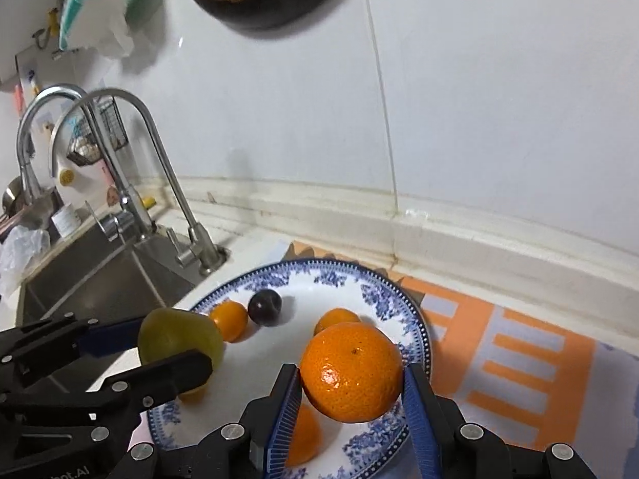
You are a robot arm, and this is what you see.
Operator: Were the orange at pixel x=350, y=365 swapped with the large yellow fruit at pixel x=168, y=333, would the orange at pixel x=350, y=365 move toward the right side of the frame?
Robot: no
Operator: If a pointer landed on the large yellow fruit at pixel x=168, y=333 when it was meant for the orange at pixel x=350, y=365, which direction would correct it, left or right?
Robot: right
